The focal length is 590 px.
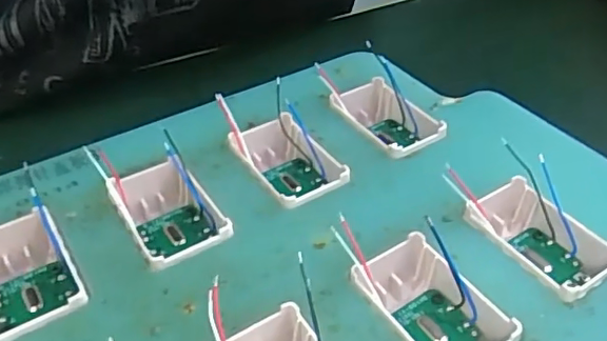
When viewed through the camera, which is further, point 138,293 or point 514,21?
point 514,21

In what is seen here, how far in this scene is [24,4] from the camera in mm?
194

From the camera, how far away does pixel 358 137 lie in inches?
6.24

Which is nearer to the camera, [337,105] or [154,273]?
[154,273]

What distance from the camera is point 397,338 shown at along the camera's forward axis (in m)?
0.11

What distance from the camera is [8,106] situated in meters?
0.22

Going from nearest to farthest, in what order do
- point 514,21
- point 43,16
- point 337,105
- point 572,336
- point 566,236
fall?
point 572,336
point 566,236
point 337,105
point 43,16
point 514,21

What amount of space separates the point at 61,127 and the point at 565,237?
0.17 meters

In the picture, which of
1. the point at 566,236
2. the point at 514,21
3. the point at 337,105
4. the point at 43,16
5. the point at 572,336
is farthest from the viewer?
the point at 514,21

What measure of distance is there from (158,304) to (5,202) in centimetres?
5.2

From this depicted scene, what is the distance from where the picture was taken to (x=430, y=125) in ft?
0.53

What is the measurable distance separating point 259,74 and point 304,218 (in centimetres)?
14.0

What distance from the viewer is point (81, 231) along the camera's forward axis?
5.38 inches

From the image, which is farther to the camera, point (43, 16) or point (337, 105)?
point (43, 16)

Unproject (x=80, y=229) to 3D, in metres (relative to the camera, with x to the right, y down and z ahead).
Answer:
(-0.050, 0.013, 0.137)

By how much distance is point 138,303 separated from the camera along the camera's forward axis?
0.396 ft

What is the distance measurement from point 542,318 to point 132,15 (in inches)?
6.24

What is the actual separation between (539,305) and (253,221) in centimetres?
6.4

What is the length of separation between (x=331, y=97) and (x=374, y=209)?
46mm

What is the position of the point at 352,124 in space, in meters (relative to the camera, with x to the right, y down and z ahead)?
(0.014, -0.013, 0.163)

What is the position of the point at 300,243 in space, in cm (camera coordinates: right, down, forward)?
(0.0, 1.6, 13.1)

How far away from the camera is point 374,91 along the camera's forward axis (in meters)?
0.18

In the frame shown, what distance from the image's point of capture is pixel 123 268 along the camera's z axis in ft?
0.42
